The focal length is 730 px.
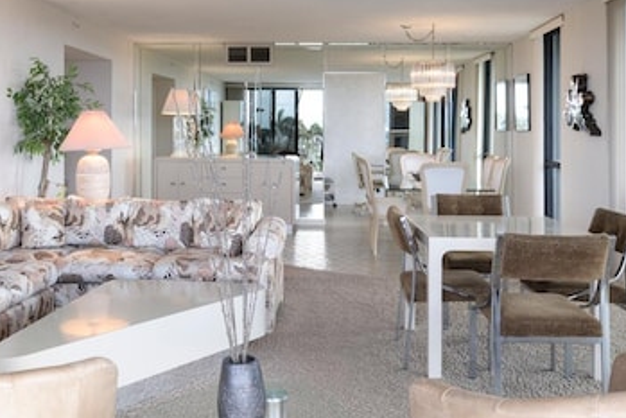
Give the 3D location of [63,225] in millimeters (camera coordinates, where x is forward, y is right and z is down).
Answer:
(5174, -1778, 114)

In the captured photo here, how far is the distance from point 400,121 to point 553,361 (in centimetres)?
630

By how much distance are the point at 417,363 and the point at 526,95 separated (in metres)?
5.64

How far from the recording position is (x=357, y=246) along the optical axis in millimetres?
7959

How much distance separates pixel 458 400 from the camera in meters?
1.47

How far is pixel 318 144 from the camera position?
9.94m

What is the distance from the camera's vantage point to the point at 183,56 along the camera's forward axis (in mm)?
9947

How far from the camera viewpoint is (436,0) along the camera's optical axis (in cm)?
644

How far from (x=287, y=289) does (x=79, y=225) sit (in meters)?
1.66

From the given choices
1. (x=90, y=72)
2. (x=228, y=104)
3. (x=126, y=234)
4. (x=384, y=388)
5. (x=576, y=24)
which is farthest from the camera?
(x=228, y=104)

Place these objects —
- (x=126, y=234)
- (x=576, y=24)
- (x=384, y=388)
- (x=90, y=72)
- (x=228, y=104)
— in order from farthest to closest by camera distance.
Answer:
(x=228, y=104)
(x=90, y=72)
(x=576, y=24)
(x=126, y=234)
(x=384, y=388)

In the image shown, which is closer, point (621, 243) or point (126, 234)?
point (621, 243)

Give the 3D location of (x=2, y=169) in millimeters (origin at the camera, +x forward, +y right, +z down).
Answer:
(5730, -2478, -313)

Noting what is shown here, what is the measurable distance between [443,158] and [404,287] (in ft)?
18.8

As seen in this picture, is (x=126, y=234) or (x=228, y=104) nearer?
(x=126, y=234)

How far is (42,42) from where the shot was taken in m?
6.42

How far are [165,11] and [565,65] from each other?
3.92m

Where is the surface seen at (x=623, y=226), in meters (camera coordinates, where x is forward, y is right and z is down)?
(3.83, 1.56, 0.08)

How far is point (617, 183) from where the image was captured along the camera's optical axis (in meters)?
6.04

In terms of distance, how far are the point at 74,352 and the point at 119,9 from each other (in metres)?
4.55

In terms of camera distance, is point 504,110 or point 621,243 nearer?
point 621,243

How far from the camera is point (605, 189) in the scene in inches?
247

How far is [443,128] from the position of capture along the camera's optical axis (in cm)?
1072
